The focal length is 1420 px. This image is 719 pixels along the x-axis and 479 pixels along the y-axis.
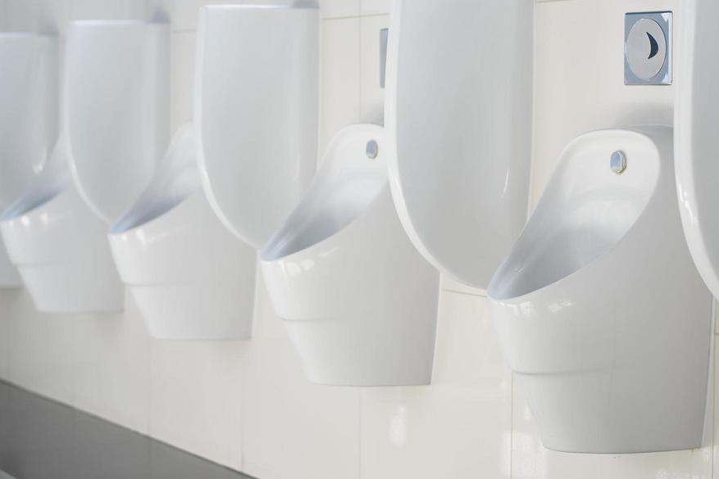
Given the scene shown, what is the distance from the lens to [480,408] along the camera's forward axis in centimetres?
284

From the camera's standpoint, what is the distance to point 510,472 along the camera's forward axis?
109 inches

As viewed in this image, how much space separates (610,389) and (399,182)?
55cm

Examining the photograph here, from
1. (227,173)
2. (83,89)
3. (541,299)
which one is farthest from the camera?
(83,89)

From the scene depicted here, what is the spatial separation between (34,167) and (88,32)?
0.84 metres

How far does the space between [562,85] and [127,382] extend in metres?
2.04

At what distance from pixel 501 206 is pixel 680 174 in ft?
2.08

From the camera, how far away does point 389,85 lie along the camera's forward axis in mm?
2559

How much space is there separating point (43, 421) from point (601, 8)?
2.49 m

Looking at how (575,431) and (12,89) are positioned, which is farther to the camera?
(12,89)

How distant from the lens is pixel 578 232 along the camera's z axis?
245cm

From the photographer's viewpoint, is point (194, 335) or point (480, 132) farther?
point (194, 335)

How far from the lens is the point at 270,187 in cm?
323

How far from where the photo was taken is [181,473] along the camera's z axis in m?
3.65

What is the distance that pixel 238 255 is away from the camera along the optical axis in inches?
138

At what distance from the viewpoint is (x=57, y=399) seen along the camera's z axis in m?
4.62

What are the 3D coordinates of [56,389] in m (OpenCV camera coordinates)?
(-0.98, 0.48, 4.63)

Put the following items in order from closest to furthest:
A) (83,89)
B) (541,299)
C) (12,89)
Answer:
1. (541,299)
2. (83,89)
3. (12,89)

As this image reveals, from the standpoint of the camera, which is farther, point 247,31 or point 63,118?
point 63,118

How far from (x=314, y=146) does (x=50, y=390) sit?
1812mm

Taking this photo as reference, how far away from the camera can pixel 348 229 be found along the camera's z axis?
2809 mm

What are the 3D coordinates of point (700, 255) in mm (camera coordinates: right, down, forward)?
(495, 24, 2049)

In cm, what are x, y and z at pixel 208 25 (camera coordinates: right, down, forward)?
(-34, -48, 317)
